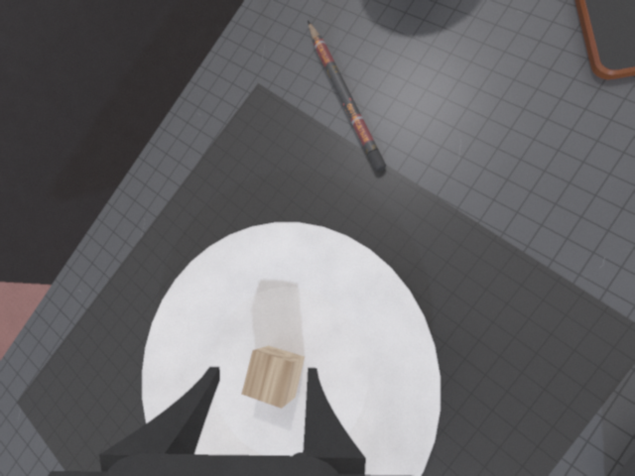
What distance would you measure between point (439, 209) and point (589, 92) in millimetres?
116

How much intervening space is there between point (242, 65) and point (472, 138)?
18.6 cm

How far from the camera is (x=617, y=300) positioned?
0.665ft

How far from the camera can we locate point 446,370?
0.713 ft

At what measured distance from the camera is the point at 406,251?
0.23m

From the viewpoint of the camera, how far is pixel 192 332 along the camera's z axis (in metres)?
0.25

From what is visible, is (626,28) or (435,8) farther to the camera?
(435,8)

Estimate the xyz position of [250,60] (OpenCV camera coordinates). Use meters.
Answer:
(-0.054, -0.142, 0.292)

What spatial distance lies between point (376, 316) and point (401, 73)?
170 millimetres

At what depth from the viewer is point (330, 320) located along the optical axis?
23.5 centimetres

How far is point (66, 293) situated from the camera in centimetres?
29.6

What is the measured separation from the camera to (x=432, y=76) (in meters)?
0.25

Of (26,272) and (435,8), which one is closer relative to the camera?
(435,8)

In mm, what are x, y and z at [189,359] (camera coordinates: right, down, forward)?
(-87, 83, 248)

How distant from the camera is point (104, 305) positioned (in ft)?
0.93

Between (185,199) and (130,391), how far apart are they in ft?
0.48

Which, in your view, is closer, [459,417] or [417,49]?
[459,417]
